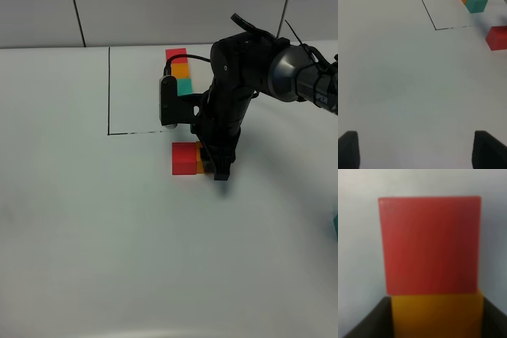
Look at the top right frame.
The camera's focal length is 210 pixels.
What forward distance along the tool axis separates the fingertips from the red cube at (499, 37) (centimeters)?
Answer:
Approx. 36.9 centimeters.
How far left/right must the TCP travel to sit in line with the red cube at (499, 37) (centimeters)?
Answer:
Right by 18.9 centimeters.
